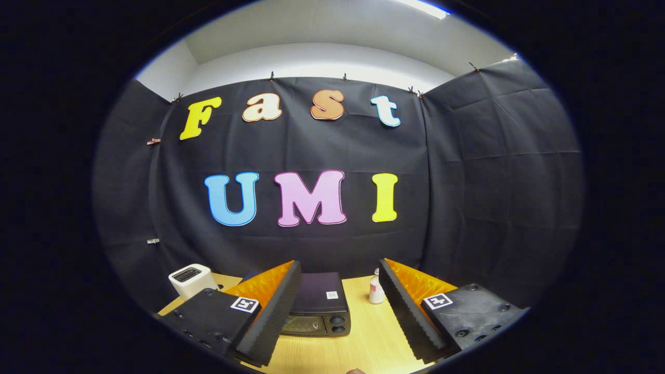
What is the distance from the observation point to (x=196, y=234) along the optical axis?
0.749m

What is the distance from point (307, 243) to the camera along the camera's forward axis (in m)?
0.887

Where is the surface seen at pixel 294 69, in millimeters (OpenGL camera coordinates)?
(-322, 1062, -902)

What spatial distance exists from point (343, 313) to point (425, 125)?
4.501 feet

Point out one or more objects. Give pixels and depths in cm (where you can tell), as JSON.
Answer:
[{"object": "white pop-up toaster", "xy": [191, 280]}, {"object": "wooden table", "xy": [363, 337]}, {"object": "black toaster oven", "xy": [318, 305]}, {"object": "small white bottle", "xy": [376, 291], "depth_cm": 49.9}]

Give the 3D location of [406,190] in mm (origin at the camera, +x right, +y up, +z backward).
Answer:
(432, 21, -1009)

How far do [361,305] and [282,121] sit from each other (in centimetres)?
110.7

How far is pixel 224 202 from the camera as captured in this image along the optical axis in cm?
80.6

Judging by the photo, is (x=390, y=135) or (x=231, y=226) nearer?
(x=231, y=226)

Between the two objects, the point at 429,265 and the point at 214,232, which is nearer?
the point at 214,232

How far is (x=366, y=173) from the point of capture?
3.148 feet

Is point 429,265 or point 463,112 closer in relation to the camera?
point 463,112

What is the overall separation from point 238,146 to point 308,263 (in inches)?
34.22

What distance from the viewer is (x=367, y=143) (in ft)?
3.204

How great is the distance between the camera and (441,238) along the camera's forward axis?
36.58 inches

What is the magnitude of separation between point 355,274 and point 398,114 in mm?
1260

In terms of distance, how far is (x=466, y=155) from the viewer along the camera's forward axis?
778 mm

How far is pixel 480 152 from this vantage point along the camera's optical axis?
68.0 cm
